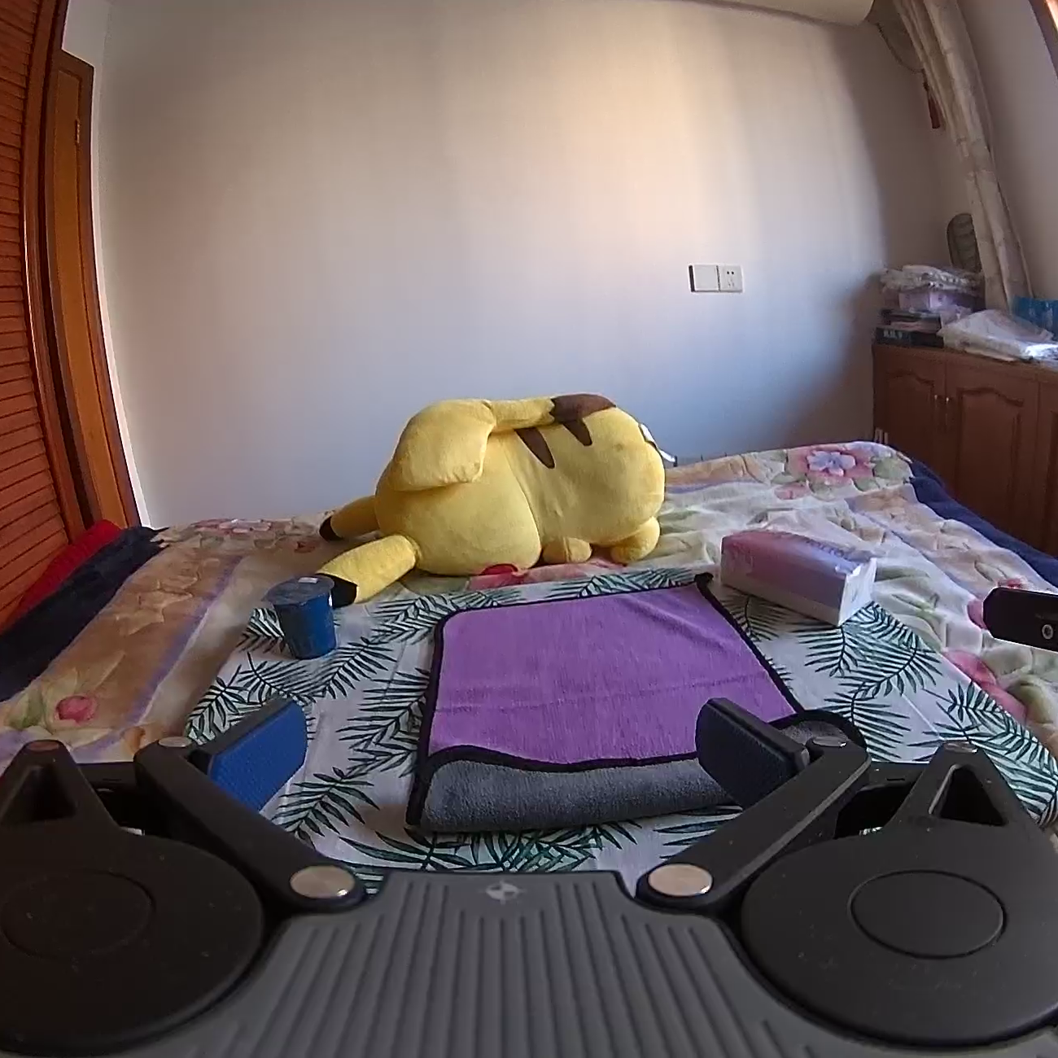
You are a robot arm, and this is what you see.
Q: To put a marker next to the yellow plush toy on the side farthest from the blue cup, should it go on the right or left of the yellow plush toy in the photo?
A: Right.
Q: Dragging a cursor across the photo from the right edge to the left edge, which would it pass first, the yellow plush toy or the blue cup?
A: The yellow plush toy.
